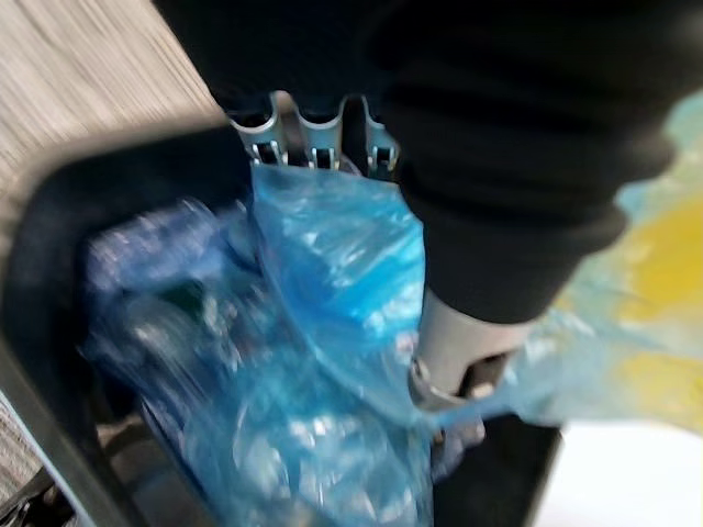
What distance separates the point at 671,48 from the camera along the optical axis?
3.6 centimetres

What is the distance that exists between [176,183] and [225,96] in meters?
0.156

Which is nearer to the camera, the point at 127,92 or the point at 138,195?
the point at 138,195

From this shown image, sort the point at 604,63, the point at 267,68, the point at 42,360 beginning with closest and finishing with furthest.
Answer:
1. the point at 604,63
2. the point at 267,68
3. the point at 42,360

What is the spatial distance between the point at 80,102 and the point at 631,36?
2.138 ft

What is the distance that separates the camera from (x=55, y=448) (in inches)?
5.28

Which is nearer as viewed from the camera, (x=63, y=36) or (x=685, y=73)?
(x=685, y=73)

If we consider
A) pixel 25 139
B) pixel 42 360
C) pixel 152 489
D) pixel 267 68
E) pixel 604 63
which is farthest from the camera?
pixel 25 139

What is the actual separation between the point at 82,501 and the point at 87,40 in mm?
643

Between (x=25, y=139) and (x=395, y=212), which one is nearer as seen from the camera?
(x=395, y=212)

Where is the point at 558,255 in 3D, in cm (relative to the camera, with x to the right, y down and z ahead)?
(3.4, -0.3, 5.8)

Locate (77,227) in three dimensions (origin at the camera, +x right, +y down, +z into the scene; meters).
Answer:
(-0.159, -0.025, 0.184)

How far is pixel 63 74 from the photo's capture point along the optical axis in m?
0.465

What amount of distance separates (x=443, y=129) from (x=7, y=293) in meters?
0.187

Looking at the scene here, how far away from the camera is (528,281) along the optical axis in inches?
2.46

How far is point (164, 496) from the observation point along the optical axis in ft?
0.588

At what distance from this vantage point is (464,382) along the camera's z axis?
0.270 ft

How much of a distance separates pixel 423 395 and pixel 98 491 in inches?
6.32

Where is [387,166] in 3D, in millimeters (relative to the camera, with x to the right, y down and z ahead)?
(12, -52, 162)

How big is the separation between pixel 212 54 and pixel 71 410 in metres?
0.187

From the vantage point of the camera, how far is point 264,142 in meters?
0.122

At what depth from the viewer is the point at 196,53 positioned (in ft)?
0.207

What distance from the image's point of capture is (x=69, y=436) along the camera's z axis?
14.5 cm
